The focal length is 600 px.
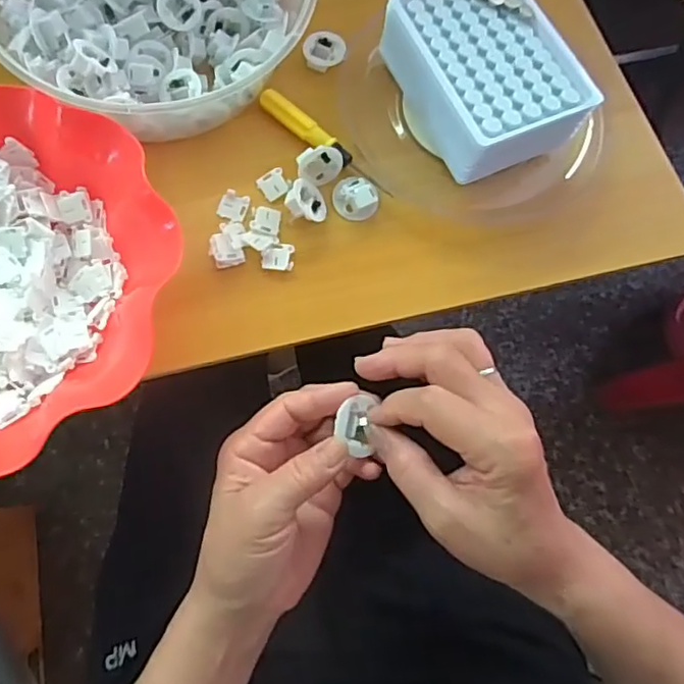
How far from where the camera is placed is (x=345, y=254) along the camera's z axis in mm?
415

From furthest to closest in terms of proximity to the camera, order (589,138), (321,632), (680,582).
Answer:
(680,582), (321,632), (589,138)

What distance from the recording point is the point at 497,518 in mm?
317

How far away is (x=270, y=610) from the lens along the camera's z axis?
36.1 cm

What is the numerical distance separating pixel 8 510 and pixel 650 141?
85.2 centimetres

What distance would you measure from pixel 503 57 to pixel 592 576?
0.31 m

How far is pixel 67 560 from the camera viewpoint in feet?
2.85

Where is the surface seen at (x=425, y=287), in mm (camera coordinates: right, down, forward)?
(53, -40, 414)

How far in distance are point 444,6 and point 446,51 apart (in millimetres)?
37

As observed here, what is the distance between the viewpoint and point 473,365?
1.128 feet

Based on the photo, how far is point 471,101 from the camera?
1.279 ft

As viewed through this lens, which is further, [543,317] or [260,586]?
[543,317]

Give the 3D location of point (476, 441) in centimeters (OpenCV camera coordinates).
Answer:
(6.0, 4.3, 31.0)

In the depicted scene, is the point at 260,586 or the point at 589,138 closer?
the point at 260,586

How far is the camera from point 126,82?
0.37 m

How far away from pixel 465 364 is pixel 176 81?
0.868 ft

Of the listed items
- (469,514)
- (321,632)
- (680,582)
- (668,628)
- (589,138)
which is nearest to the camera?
(469,514)

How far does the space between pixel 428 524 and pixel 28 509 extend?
72.4 cm

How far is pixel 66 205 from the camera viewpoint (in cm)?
36.5

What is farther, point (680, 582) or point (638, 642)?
point (680, 582)

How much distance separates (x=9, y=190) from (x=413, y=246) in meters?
0.27

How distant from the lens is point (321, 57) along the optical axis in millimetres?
435

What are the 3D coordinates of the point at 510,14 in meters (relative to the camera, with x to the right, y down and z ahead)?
(0.116, -0.231, 0.409)
